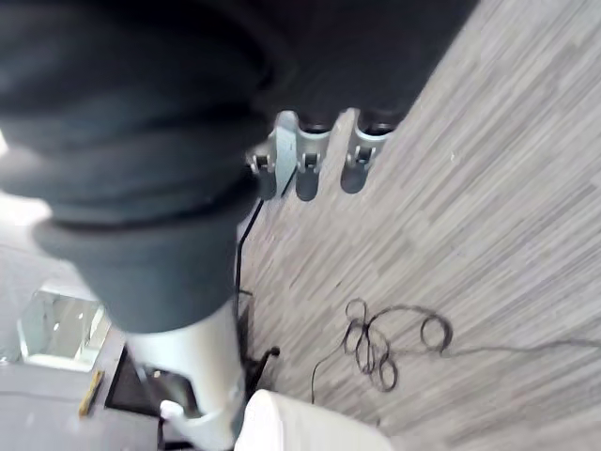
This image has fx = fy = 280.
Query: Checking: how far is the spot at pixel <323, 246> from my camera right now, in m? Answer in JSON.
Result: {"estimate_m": 1.651}
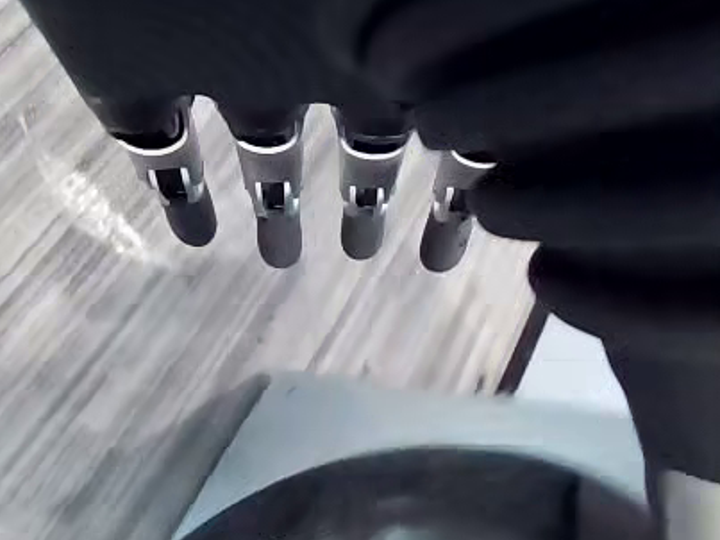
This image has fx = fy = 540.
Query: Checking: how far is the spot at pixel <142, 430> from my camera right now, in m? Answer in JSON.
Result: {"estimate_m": 0.668}
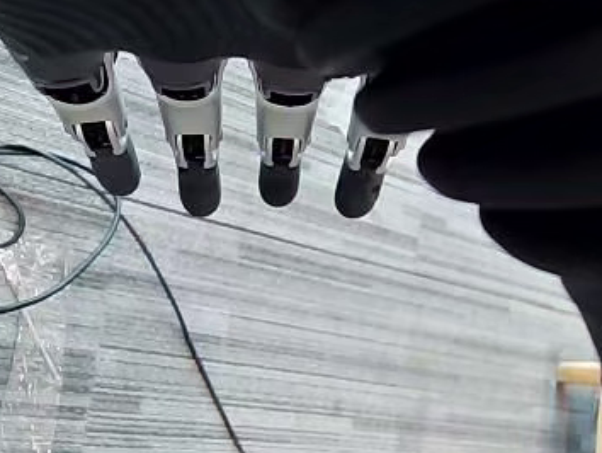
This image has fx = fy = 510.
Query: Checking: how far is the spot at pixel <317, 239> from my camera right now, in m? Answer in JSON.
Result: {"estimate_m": 0.793}
